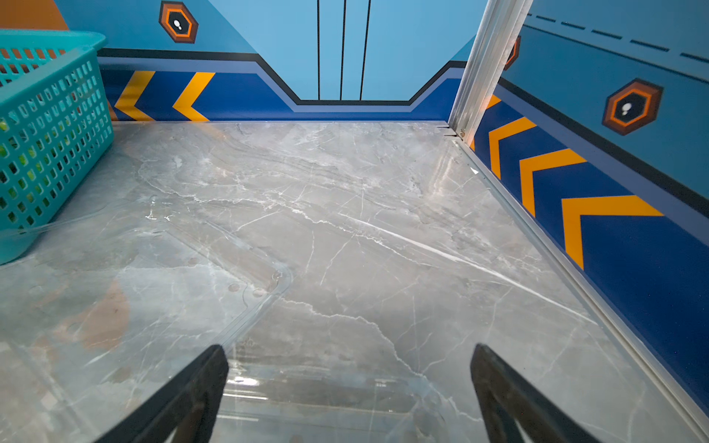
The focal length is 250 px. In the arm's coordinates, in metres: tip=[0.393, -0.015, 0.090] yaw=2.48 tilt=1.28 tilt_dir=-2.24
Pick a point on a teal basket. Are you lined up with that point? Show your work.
Teal basket: pixel (55, 120)
Where the gripper would land, going straight down: (339, 410)
Gap right in the image ≈ -0.264 m
Gap up in the image ≈ 0.177 m
Image right, in the arm's axes = (cos(yaw), sin(yaw)) = (cos(2.48), sin(2.48)) = (-0.789, 0.614)
Image up, in the arm's axes = (-sin(yaw), cos(yaw)) = (-0.614, -0.789)
Move = gap right · image right + gap up · image up = -0.264 · (-0.789, 0.614) + 0.177 · (-0.614, -0.789) = (0.100, -0.302) m
New position = tip + move = (0.393, -0.015) + (0.100, -0.302) = (0.493, -0.317) m
Distance to move = √(0.100² + (-0.302)²) = 0.318 m
Lined up (within 0.02 m)? 0.318 ≥ 0.02, so no
